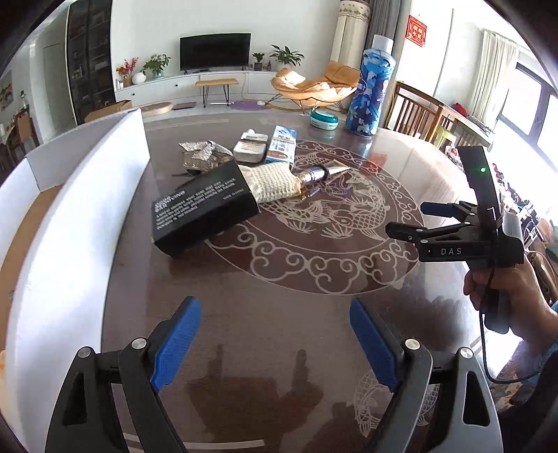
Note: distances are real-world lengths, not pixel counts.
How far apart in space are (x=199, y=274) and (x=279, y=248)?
0.293 ft

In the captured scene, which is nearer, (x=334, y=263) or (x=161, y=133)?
(x=334, y=263)

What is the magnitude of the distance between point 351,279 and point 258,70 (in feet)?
9.984

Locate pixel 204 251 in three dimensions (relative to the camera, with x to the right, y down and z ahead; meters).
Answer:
(-0.073, 0.008, 0.222)

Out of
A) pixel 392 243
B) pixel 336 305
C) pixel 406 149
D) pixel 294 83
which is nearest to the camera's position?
pixel 336 305

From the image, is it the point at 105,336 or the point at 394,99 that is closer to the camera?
the point at 105,336

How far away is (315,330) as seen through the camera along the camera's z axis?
0.594 feet

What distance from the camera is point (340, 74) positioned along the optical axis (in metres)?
1.686

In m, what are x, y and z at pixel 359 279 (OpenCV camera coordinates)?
(0.092, 0.038, 0.220)

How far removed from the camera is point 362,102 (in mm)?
432

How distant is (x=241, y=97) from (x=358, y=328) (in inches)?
117.21

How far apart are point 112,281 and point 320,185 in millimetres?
308

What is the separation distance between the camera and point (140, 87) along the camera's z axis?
6.172 ft

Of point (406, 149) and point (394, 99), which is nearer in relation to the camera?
point (406, 149)

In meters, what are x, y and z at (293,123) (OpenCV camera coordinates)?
(0.051, -0.308, 0.492)

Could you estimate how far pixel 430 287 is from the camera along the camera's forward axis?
220 millimetres

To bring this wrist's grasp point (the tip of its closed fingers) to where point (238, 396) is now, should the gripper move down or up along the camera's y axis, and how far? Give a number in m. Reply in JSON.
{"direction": "down", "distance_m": 0.086}

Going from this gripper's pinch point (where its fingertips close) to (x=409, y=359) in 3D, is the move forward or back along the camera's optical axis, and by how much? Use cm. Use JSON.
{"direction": "back", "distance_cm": 7.0}

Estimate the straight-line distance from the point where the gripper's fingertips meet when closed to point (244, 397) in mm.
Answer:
90

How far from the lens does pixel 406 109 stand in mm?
1774

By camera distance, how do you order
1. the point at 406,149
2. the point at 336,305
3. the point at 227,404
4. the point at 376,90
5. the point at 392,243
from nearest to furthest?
the point at 227,404
the point at 336,305
the point at 392,243
the point at 376,90
the point at 406,149

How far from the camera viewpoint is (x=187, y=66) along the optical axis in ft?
6.398

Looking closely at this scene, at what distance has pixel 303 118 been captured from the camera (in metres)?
0.525

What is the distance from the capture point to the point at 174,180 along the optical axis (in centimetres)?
29.6

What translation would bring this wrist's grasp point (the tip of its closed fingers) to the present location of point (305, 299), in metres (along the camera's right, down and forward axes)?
(0.031, 0.017, 0.070)

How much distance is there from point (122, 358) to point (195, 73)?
10.189ft

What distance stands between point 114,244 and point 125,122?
0.556 ft
